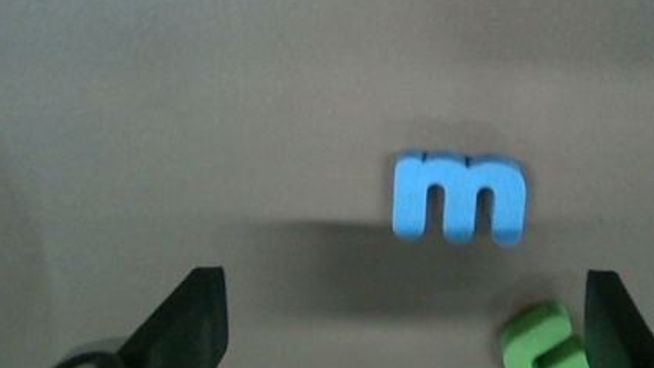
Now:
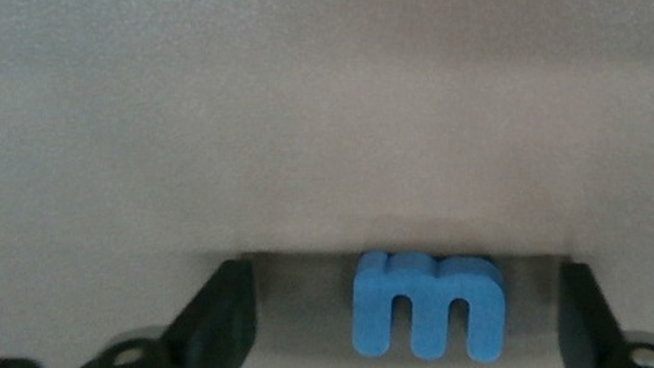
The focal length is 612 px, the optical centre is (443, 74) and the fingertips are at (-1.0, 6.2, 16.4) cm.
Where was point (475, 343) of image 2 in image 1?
[499, 228]
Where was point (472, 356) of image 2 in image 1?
[496, 241]
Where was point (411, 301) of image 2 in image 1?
[444, 190]
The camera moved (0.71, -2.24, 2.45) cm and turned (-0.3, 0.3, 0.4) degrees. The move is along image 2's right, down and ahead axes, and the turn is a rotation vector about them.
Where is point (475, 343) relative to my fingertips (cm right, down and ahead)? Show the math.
Same point in image 1: (499, 228)
Lens distortion: small
Corrected for the turn = (499, 228) rotated by (0.3, -0.3, -0.4) degrees = (497, 224)
Disparity in y = 224 - 343 = -119 px
Pixels from centre = 224 - 74 = 150 px
Depth = (focal length × move down - pixels from centre × move ahead) / disparity = (612 × (-2.24) - 150 × 2.45) / (-119) = (-1370.88 - 367.5) / (-119) = -1738.38 / (-119) = 14.6 cm
Right of the camera = (x - centre x) × depth / focal length = (475 - 443) × 14.6 / 612 = 0.8 cm
Down from the camera = (y - centre y) × depth / focal length = (343 - 74) × 14.6 / 612 = 6.4 cm
Offset = (right, down, depth) - fingertips = (0.8, 6.4, 14.6) - (-1.0, 6.2, 16.4) = (1.8, 0.2, -1.8) cm
Would closing now pinch that exact spot? yes
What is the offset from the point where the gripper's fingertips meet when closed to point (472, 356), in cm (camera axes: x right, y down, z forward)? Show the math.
Same point in image 1: (496, 241)
Lens distortion: small
Corrected for the turn = (496, 241) rotated by (0.3, -0.3, -0.4) degrees = (494, 237)
Disparity in y = 237 - 356 = -119 px
Pixels from centre = 237 - 74 = 163 px
Depth = (focal length × move down - pixels from centre × move ahead) / disparity = (612 × (-2.24) - 163 × 2.45) / (-119) = (-1370.88 - 399.35) / (-119) = -1770.23 / (-119) = 14.9 cm
Right of the camera = (x - centre x) × depth / focal length = (472 - 443) × 14.9 / 612 = 0.7 cm
Down from the camera = (y - centre y) × depth / focal length = (356 - 74) × 14.9 / 612 = 6.9 cm
Offset = (right, down, depth) - fingertips = (0.7, 6.9, 14.9) - (-1.0, 6.2, 16.4) = (1.7, 0.7, -1.5) cm
Would closing now pinch that exact spot? yes
